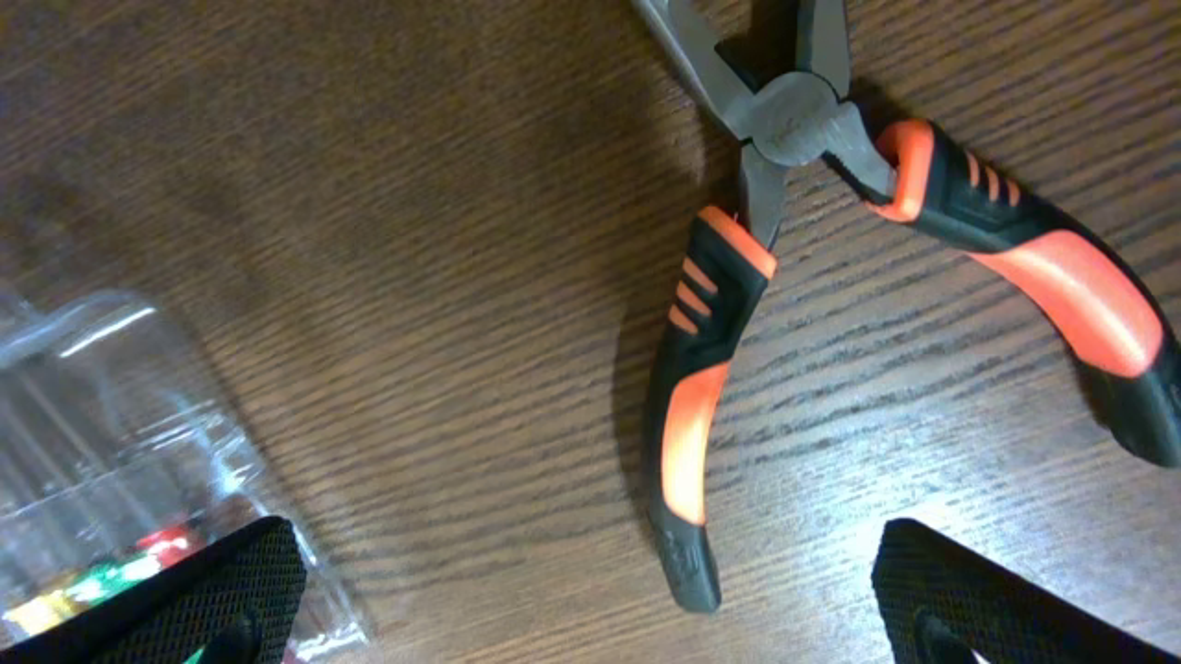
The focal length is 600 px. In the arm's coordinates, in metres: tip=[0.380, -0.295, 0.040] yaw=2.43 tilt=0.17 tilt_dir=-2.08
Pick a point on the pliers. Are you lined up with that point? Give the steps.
Pliers: at (925, 183)
Spot straight below the gripper: (592, 427)
Error right in the picture ≈ 0.059 m
Error up in the picture ≈ 0.057 m
Picture right, in the arm's axes = (cos(yaw), sin(yaw)) = (cos(2.43), sin(2.43)) = (-0.757, 0.653)
Picture up, in the arm's axes = (-sin(yaw), cos(yaw)) = (-0.653, -0.757)
Move = error right × picture right + error up × picture up = 0.059 × (-0.757, 0.653) + 0.057 × (-0.653, -0.757) = (-0.082, -0.005) m
Goal = tip + move = (0.380, -0.295) + (-0.082, -0.005) = (0.298, -0.300) m
Distance to move = √((-0.082)² + (-0.005)²) = 0.082 m
Lined up (within 0.02 m)? 0.082 ≥ 0.02, so no
